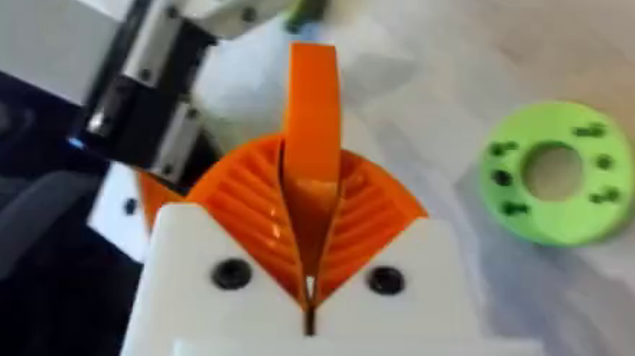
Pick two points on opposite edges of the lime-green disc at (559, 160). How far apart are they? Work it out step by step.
True size ~ 8.8 cm
Edge pixels: (559, 103), (559, 245)
Apparent size = 245 - 103 = 142 px
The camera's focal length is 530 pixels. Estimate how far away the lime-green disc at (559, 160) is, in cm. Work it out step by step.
Distance = focal length * true size / apparent size = 530 * 8.8 / 142 = 32.8 cm
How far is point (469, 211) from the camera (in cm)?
36.4
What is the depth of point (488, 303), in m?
0.344
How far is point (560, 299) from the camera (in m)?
0.320
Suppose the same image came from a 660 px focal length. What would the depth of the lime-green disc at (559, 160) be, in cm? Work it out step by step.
Distance = focal length * true size / apparent size = 660 * 8.8 / 142 = 40.9 cm
